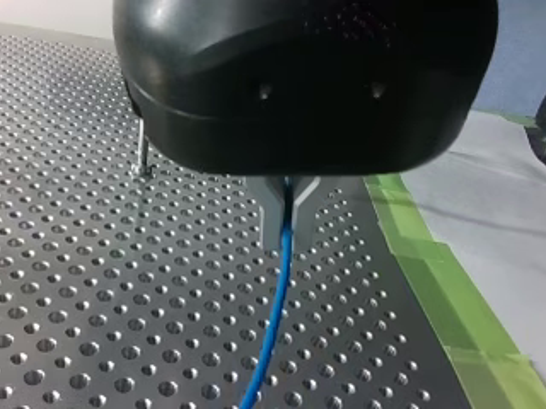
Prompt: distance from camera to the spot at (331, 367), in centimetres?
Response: 27.3 centimetres

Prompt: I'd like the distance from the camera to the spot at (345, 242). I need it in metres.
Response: 0.386 metres

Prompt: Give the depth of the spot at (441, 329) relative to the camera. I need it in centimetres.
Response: 32.1 centimetres

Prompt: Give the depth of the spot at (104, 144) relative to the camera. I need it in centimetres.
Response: 45.3 centimetres

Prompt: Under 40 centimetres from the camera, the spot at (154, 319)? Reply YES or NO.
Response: YES

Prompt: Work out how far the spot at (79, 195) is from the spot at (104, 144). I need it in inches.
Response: 3.7 inches

